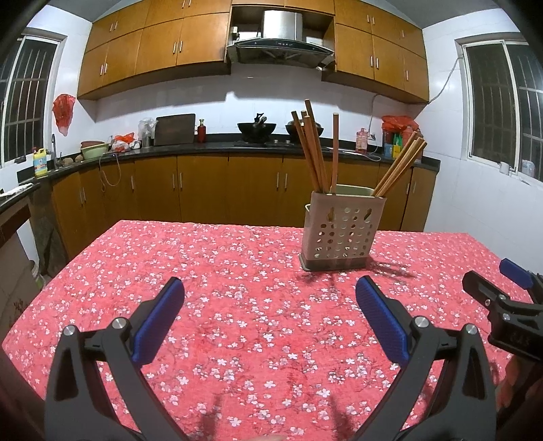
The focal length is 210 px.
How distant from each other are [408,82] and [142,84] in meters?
2.673

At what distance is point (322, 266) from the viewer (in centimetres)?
36.4

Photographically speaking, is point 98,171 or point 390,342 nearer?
point 390,342

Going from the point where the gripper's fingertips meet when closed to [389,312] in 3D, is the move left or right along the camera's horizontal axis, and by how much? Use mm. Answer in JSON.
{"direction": "right", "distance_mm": 53}

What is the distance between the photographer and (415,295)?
289 mm

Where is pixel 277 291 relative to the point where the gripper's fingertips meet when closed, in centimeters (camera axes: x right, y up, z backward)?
(1.1, -7.5, -18.1)

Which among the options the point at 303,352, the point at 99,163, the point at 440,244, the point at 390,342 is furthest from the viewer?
the point at 99,163

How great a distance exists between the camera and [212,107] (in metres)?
1.730

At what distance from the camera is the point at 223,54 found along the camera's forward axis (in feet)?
4.055

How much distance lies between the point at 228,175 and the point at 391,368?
1439mm

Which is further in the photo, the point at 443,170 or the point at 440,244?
the point at 443,170

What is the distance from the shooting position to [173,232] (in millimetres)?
464

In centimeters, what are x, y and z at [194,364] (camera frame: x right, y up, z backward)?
(-8.4, -15.9, -17.9)

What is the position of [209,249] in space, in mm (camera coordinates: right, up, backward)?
(-126, -58, -412)

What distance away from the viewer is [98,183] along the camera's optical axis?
1.303 m

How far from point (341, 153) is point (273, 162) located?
0.520 meters

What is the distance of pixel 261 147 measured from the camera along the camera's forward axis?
1.433 m

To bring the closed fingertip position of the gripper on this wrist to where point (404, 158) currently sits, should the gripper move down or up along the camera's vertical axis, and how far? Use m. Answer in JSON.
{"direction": "up", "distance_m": 0.137}

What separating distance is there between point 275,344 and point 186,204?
1.458 metres

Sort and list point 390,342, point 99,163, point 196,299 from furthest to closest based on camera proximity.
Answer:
1. point 99,163
2. point 196,299
3. point 390,342

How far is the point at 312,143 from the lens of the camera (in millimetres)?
263

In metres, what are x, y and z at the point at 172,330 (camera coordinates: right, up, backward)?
(-0.125, -0.140, -0.219)

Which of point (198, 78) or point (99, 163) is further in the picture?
point (198, 78)

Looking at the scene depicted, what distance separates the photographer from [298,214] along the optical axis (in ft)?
5.275

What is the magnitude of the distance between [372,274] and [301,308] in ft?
0.564

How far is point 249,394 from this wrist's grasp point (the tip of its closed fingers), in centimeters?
14.2

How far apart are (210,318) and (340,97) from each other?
2208 mm
